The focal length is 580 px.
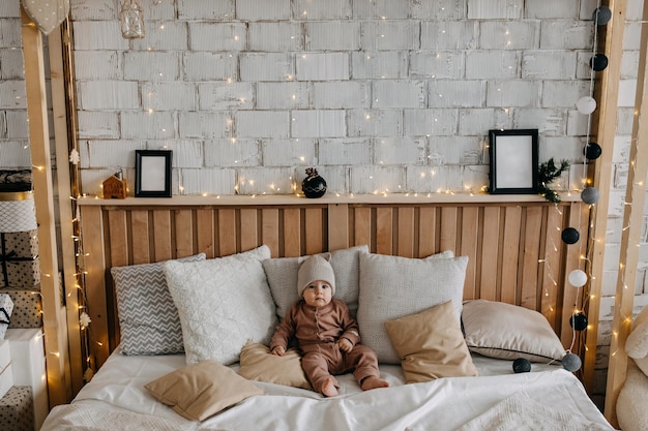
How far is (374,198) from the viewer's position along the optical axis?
8.95 feet

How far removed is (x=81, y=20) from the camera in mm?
2631

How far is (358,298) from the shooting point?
266cm

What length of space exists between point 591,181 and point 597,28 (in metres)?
0.71

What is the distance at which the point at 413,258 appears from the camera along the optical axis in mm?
2721

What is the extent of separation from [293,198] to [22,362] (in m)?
1.37

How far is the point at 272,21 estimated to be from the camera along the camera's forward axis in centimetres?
265

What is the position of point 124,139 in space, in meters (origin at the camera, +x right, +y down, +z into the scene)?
(-0.94, -0.36, 2.72)

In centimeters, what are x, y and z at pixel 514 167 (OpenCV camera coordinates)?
(91, -23, 275)

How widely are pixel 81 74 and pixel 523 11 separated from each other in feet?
6.76

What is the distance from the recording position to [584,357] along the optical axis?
9.37 ft

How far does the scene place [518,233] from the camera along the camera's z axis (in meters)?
2.80

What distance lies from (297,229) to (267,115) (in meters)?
0.56

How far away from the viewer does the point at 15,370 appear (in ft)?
8.12

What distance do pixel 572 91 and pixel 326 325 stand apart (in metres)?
1.59

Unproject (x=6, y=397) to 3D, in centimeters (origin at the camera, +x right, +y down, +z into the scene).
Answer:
(-130, 75, 238)

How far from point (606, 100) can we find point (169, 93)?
201 cm

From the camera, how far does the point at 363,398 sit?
2.09 meters
